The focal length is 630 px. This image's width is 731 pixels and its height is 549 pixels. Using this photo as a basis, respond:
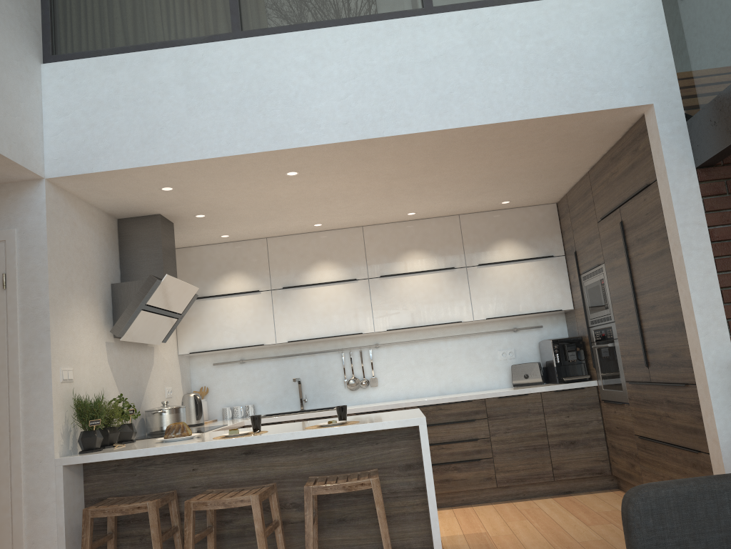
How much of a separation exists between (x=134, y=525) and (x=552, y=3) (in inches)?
148

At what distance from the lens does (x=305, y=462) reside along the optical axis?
139 inches

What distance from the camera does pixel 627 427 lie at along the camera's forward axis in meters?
4.50

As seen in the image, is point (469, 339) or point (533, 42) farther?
point (469, 339)

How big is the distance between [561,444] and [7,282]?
13.3 ft

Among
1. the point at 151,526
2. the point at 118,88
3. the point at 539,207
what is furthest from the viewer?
the point at 539,207

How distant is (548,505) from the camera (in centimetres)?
471

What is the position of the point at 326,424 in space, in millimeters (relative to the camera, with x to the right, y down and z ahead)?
(-215, 827, 3501)

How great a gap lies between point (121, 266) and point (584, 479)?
387 centimetres

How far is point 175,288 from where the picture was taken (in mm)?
4522

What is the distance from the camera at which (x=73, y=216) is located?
3.89 meters

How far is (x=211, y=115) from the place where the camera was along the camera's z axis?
11.9 feet

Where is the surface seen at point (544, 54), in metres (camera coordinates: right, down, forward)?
(1.01, -1.25, 3.59)

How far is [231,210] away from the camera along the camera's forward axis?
4.67 m

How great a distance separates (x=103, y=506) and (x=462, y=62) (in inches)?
121

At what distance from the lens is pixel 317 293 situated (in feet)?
18.2

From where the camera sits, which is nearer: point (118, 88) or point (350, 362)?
point (118, 88)

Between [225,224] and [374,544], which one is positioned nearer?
[374,544]

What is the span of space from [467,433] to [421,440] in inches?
73.8

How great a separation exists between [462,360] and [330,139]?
2852 millimetres

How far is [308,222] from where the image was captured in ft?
17.3

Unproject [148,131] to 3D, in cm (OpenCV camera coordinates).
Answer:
(-124, -82, 362)

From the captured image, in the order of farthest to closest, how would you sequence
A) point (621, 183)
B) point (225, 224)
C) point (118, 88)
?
point (225, 224)
point (621, 183)
point (118, 88)
